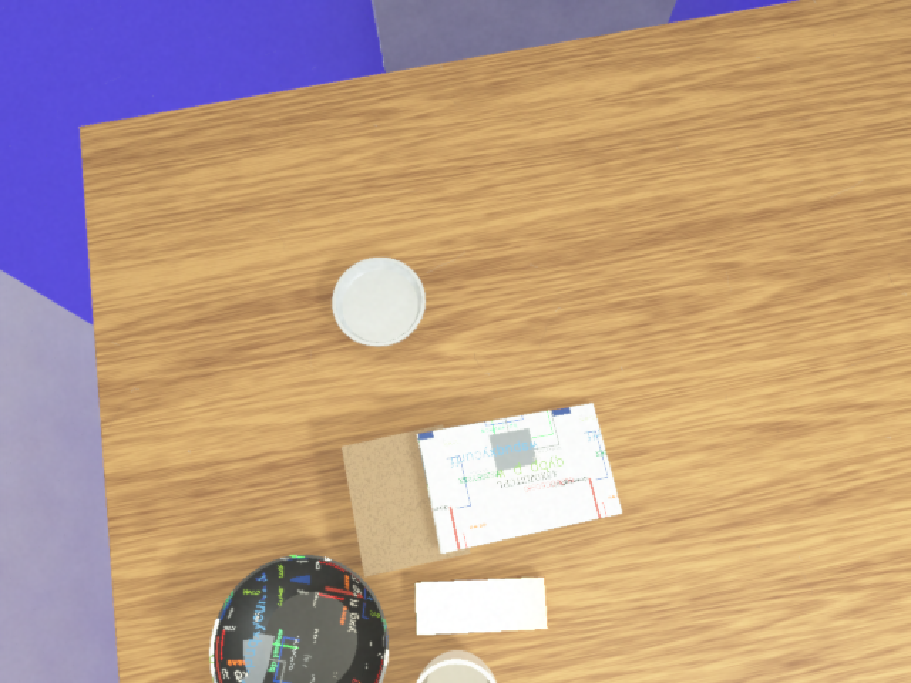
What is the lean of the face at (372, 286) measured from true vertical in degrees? 90°.
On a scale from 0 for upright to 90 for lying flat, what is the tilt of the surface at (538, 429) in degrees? 75°.
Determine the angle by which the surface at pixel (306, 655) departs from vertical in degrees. 90°.
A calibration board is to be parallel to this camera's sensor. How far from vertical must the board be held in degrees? 75°.
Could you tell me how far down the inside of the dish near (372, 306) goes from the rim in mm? 13 mm.
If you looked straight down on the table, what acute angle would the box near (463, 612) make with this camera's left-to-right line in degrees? 2°.
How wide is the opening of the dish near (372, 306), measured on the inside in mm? 76 mm.
